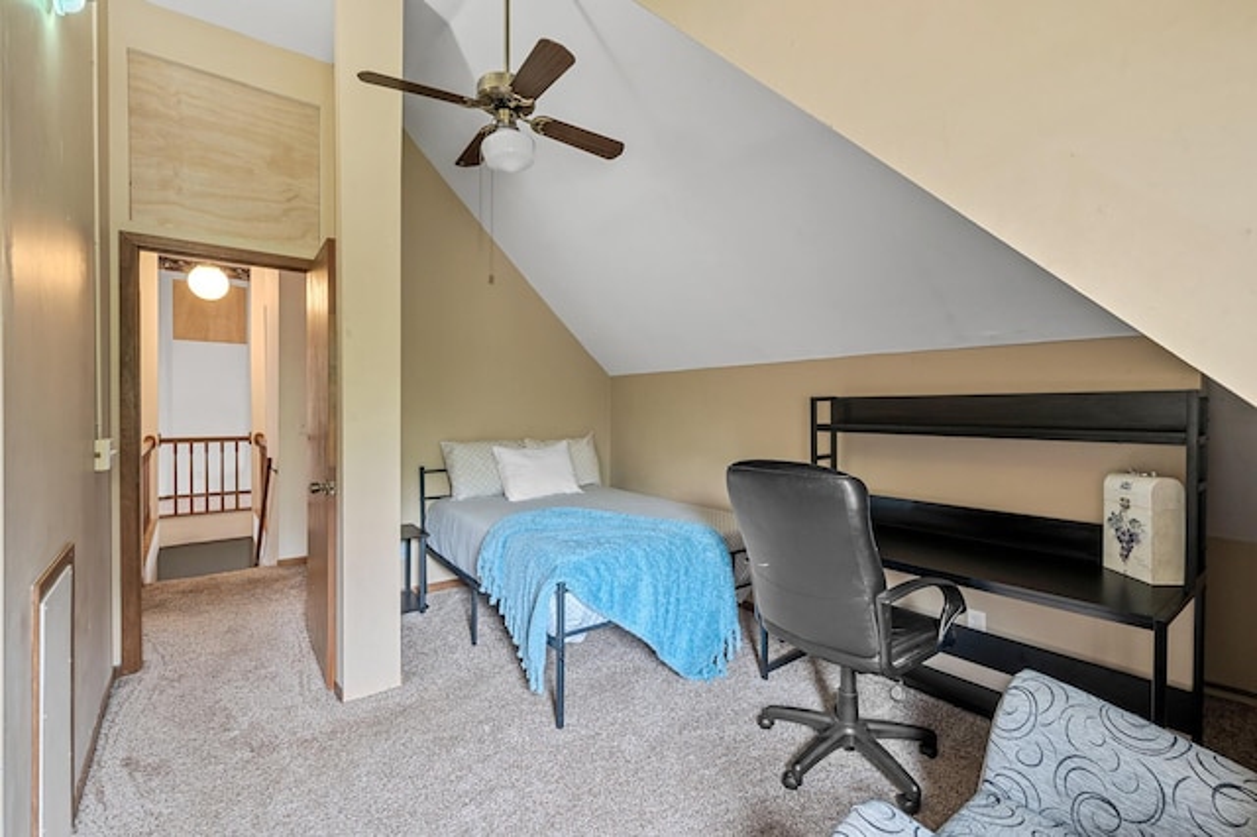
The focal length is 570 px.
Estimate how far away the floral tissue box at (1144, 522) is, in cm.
193.3
